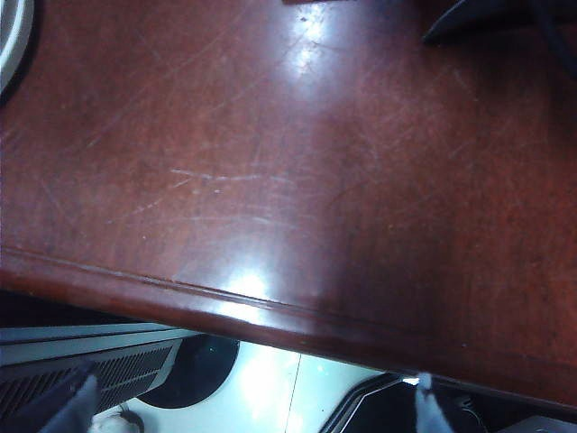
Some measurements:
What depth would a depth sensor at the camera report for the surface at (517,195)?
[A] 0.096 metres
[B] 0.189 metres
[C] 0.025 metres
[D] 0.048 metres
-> B
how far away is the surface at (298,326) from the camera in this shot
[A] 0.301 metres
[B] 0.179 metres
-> B
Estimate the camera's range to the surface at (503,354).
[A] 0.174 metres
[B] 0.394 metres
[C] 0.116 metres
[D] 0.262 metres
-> A
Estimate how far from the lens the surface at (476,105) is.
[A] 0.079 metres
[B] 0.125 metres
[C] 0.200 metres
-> C
